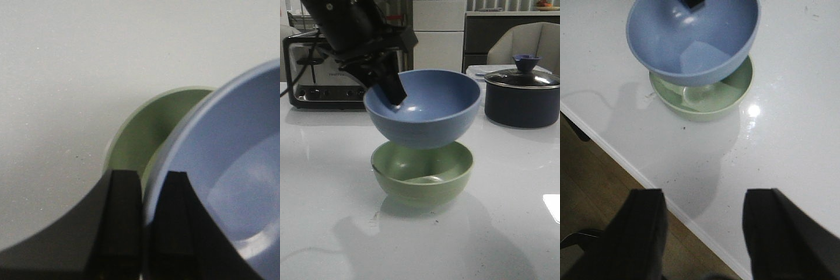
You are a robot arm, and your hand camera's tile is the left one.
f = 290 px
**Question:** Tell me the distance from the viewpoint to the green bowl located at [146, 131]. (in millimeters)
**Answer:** 202 mm

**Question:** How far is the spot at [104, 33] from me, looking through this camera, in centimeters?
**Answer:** 24.9 cm

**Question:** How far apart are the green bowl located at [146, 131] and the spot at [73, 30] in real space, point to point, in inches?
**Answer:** 4.6 in

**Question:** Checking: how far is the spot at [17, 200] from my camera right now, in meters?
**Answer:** 0.230 m

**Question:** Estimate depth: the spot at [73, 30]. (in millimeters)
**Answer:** 245 mm

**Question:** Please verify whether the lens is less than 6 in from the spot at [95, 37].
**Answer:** Nope

